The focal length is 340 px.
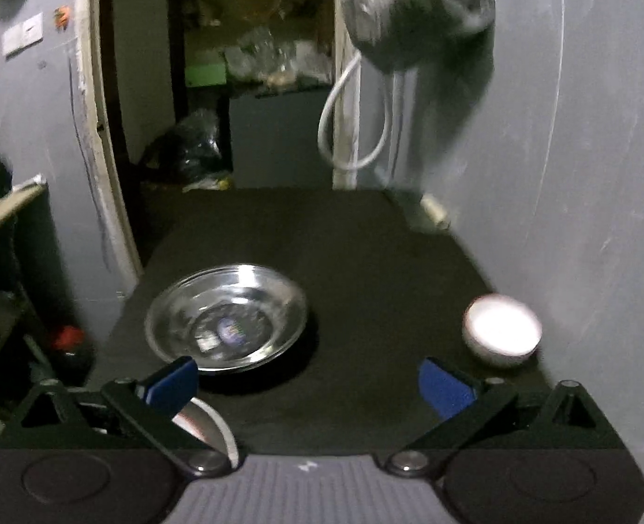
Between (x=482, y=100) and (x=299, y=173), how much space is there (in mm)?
977

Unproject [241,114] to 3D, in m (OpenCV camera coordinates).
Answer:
(-0.299, -0.558, 1.201)

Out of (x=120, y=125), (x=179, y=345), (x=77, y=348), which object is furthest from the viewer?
(x=77, y=348)

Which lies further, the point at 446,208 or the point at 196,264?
the point at 446,208

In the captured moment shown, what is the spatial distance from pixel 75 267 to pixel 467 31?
1316 mm

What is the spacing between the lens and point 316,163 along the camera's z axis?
133.0 cm

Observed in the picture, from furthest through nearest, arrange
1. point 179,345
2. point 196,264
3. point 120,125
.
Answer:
point 120,125
point 196,264
point 179,345

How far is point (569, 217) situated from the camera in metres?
0.288

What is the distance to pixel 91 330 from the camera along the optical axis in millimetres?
1187

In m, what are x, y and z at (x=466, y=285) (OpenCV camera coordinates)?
(0.198, 0.031, 0.446)

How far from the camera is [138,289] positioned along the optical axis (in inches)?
16.30

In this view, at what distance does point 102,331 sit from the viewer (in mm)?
1202

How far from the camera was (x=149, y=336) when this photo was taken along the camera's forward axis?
0.984ft

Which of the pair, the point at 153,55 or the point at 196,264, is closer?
the point at 196,264

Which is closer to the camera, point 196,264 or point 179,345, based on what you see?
point 179,345

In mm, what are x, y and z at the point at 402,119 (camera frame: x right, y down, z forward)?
(201, -356, 802)

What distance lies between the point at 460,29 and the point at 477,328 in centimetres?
38.9

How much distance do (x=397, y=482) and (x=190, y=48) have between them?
2329mm

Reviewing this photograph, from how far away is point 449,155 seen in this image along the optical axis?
567mm

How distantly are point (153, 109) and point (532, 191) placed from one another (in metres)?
2.087

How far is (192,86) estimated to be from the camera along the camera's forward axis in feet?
5.906

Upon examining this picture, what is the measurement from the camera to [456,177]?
550 millimetres

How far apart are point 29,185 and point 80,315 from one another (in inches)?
22.36
